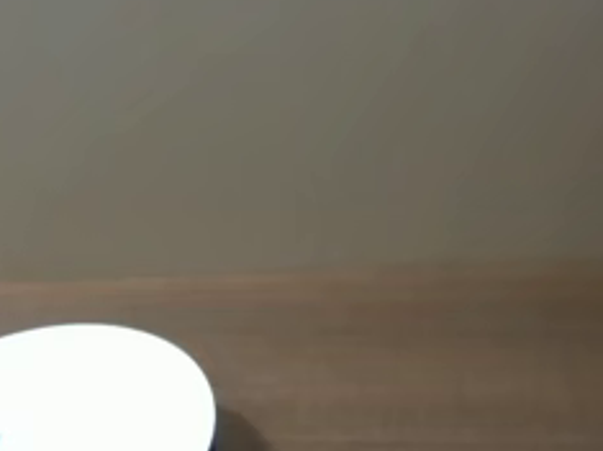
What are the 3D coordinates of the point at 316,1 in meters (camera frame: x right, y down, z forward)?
(0.010, -0.148, 0.568)

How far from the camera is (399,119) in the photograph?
0.595 m

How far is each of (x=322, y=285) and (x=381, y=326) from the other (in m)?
0.076

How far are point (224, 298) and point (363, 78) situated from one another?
0.602 feet

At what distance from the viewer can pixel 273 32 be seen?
1.892 ft

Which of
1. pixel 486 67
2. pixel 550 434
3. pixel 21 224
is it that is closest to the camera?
pixel 550 434

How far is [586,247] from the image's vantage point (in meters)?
0.623

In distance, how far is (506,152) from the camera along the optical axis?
600 mm

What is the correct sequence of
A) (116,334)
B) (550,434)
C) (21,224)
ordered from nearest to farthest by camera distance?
(550,434)
(116,334)
(21,224)

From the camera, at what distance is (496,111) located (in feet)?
1.933

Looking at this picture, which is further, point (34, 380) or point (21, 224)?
point (21, 224)

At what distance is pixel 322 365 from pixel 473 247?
0.181 m

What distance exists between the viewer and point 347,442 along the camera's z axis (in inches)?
16.90

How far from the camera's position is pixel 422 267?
627 millimetres

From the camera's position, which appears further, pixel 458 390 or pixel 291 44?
pixel 291 44

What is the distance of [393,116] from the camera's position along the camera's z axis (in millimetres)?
594

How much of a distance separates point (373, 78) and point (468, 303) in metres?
0.168

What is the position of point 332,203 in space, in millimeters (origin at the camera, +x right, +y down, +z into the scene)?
(22, -15, 620)

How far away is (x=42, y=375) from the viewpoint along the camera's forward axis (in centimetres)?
45.4

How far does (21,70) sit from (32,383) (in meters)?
0.250

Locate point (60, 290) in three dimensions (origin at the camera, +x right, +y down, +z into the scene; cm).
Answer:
(-18.8, 5.1, 63.9)

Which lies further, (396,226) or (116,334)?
(396,226)

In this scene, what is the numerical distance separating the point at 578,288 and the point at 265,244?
22.7 cm
